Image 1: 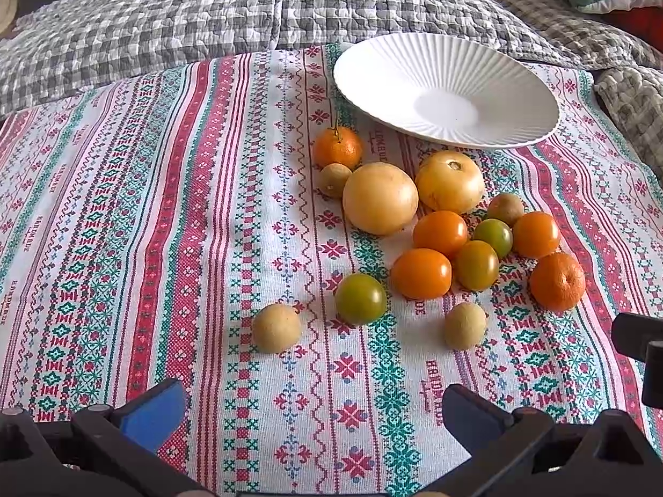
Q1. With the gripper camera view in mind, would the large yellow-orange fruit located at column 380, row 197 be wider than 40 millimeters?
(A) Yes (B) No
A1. (A)

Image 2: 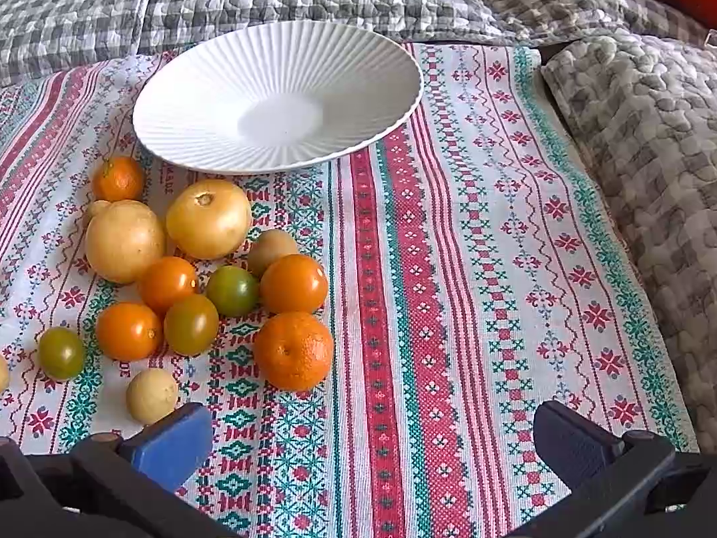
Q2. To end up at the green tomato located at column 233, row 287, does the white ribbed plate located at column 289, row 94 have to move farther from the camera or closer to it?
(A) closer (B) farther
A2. (A)

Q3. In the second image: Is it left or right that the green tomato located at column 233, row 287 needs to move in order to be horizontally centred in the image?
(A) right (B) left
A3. (A)

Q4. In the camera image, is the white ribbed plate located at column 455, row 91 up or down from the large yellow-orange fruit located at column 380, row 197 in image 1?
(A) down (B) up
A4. (B)

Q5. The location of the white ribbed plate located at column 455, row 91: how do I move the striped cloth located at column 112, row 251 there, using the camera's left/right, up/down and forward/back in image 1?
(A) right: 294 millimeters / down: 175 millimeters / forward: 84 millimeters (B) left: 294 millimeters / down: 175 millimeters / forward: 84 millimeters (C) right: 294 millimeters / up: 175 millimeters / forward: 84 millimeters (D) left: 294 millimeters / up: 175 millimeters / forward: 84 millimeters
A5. (C)

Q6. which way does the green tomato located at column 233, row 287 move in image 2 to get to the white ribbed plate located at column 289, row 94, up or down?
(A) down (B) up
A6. (B)

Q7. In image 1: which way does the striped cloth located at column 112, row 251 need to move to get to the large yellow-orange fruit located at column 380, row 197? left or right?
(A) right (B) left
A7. (A)

